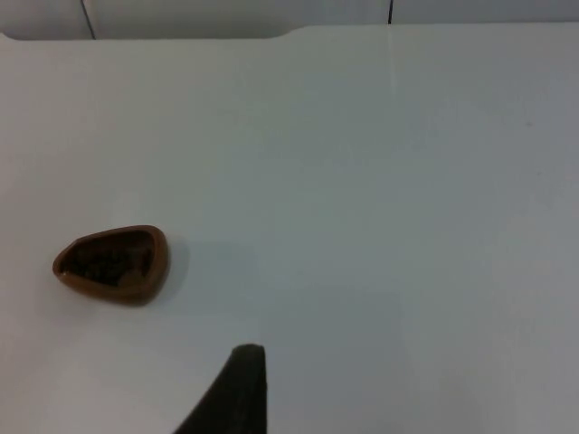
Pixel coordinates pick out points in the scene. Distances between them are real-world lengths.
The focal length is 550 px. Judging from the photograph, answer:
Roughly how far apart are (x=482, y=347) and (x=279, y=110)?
338 mm

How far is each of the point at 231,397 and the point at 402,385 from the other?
0.337m

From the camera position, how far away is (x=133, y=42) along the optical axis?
71.9 cm

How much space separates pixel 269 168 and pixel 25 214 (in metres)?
0.237

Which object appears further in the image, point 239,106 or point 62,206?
point 239,106

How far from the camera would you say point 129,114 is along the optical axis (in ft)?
2.047

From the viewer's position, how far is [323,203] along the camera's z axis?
0.525 m

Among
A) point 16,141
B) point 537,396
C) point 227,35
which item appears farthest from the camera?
point 227,35

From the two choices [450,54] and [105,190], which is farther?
[450,54]

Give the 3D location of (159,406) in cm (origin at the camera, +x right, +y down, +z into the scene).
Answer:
(-9.3, 12.6, 40.3)

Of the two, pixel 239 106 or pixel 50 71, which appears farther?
pixel 50 71

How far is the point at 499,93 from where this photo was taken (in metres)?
0.622

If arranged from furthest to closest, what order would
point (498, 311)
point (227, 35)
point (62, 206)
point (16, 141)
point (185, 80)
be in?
1. point (227, 35)
2. point (185, 80)
3. point (16, 141)
4. point (62, 206)
5. point (498, 311)

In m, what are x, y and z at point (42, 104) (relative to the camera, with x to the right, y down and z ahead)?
(-0.283, -0.148, 0.641)

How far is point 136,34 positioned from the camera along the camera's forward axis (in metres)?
0.752

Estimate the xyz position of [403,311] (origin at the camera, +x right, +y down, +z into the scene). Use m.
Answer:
(0.093, 0.064, 0.446)

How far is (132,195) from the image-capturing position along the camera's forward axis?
542 millimetres

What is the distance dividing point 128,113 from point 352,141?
0.254 meters

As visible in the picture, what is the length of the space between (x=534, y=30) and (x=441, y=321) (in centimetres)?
46.1

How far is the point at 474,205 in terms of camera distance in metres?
0.516

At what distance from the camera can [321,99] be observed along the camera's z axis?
62.9 centimetres

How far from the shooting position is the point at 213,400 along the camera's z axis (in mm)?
92

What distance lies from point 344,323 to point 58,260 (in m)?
0.246
